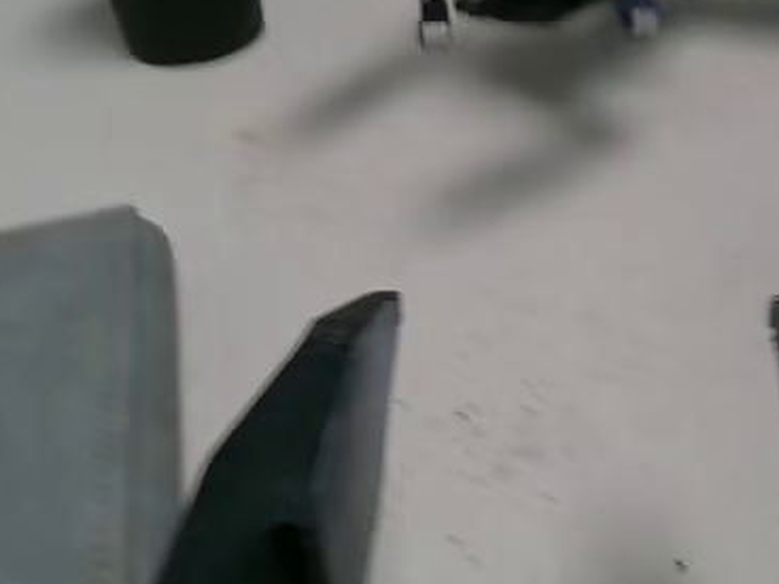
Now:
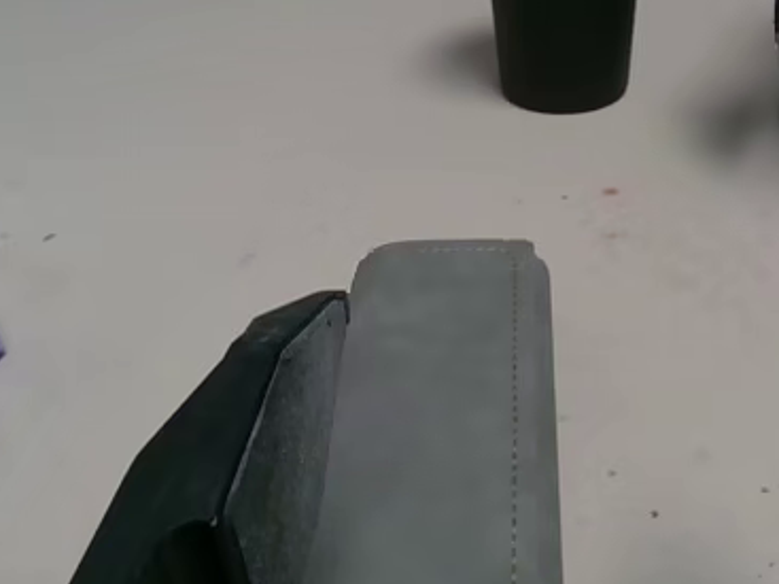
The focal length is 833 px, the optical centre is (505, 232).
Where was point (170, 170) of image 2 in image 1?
out of view
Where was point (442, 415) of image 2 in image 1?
[30, 409]
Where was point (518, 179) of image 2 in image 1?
[149, 141]
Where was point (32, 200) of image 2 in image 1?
out of view
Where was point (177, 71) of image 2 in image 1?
out of view
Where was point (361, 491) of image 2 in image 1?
out of view
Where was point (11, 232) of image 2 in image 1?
out of view
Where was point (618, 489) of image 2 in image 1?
hidden
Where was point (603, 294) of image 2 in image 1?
[239, 244]
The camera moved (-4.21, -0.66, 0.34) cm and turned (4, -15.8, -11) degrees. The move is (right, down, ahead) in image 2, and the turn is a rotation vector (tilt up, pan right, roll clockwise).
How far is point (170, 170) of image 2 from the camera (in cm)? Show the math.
Same point in image 1: out of view, so can't triangulate
Depth ≈ 34.5 cm
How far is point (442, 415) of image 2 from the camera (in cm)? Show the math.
Same point in image 1: (30, 409)
Lens distortion: small
Without the rotation = (30, 409) rotated by (-4, 15.8, 11) degrees = (267, 383)
Disparity in x = 267 − 442 = -175 px
Pixels from centre = 267 − 505 = -238 px
Depth = (focal length × move right − pixels from centre × move ahead) / disparity = (833 × (-4.21) − (-238) × 0.34) / (-175) = (-3506.93 − (-80.92)) / (-175) = -3426.01 / (-175) = 19.6 cm
